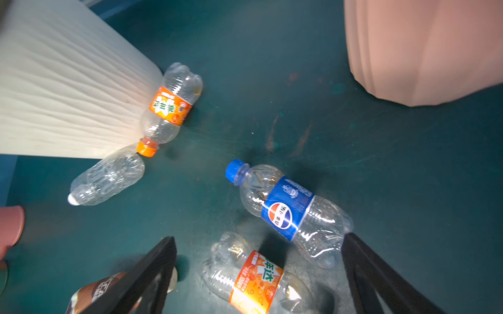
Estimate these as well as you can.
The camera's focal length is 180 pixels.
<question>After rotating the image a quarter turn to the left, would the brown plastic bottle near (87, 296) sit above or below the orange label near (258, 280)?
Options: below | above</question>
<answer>below</answer>
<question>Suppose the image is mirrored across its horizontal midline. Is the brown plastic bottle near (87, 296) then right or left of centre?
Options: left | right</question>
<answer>left</answer>
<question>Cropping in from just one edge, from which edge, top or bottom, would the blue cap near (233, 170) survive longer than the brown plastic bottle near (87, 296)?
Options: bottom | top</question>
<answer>bottom</answer>
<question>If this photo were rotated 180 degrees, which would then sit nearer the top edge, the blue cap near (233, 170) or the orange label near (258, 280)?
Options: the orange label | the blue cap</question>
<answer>the orange label</answer>
